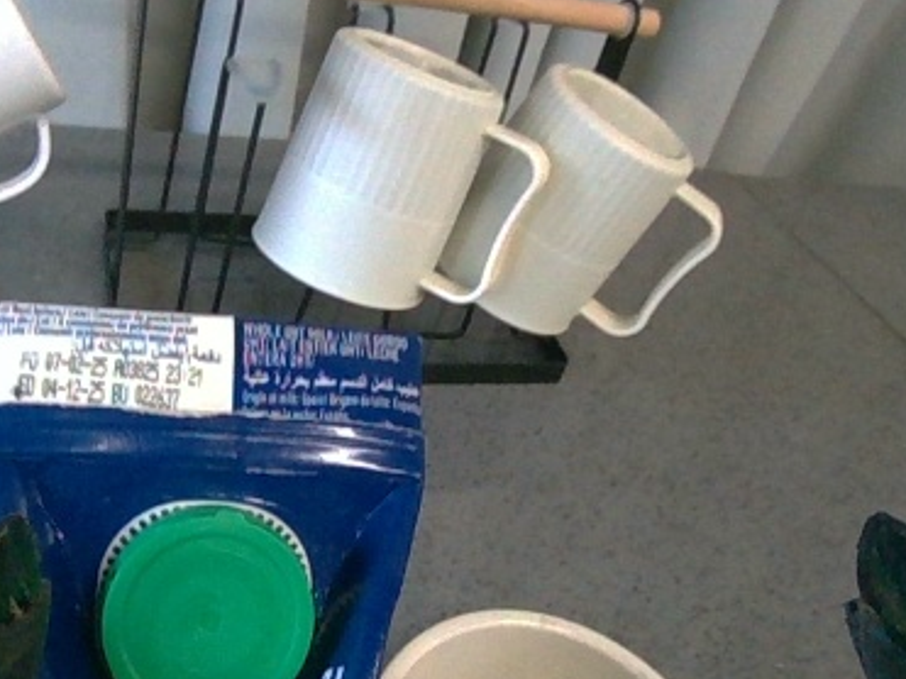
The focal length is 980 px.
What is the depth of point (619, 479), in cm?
45.8
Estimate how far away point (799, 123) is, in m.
0.80
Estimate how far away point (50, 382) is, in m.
0.14
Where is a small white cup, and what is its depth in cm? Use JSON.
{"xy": [396, 125], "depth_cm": 37.5}
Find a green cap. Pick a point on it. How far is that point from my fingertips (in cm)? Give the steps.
Where the fingertips would meet: pixel (430, 531), depth ≈ 10.2 cm
Green cap: pixel (206, 597), depth ≈ 13.4 cm
Ahead = object depth − fingertip depth = 13.4 − 10.2 = 3.2 cm
Right of the fingertips ≈ -2.8 cm
Down from the fingertips ≈ 1.6 cm
Distance = √(ahead² + right² + down²) = √(3.2² + (-2.8)² + 1.6²) = 4.5 cm
